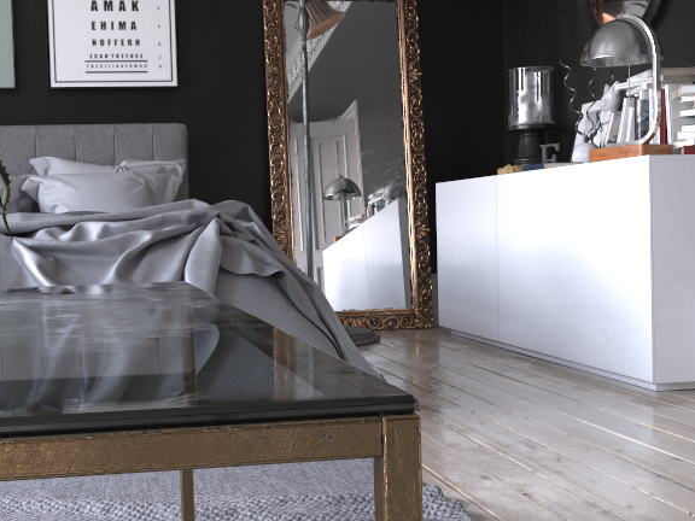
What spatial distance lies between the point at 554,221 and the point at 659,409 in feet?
4.16

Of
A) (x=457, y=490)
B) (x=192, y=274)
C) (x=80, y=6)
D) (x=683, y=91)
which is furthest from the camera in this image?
(x=80, y=6)

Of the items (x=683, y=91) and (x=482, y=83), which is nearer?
(x=683, y=91)

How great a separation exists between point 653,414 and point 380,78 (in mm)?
3565

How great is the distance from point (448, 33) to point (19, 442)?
6.57 metres

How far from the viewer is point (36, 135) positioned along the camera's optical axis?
6147 millimetres

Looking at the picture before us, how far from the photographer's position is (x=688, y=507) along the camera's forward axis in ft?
8.24

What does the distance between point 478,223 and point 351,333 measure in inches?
35.6

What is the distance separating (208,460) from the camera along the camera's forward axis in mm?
609

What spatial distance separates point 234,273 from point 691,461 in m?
1.68

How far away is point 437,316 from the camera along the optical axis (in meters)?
6.90

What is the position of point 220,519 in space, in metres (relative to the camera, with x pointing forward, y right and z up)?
(2.37, -0.28, -0.58)

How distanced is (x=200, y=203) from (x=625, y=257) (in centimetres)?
166

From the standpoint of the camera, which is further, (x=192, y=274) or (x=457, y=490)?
(x=192, y=274)

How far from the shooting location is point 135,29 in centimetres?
638

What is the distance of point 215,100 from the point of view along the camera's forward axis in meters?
6.56

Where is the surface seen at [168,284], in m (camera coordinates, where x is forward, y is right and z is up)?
(1.94, -0.33, -0.04)

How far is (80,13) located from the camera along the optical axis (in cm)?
630

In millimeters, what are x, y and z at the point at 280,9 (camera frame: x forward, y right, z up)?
(6578, -414, 1548)

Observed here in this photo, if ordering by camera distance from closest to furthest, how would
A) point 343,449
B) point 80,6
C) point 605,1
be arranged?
point 343,449 → point 605,1 → point 80,6

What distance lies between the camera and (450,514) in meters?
2.40

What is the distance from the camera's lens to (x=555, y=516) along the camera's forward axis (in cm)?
243

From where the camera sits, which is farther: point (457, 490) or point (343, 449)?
point (457, 490)
